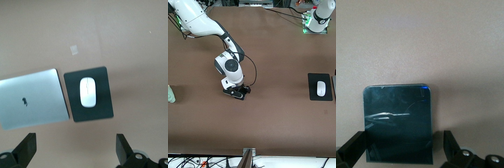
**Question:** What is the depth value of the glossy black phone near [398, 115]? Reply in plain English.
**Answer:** The camera is separated from the glossy black phone near [398, 115] by 14.3 cm.

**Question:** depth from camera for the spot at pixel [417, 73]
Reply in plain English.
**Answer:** From the lens, the spot at pixel [417, 73] is about 15.4 cm away.

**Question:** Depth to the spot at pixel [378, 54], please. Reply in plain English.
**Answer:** From the lens, the spot at pixel [378, 54] is about 15.6 cm away.

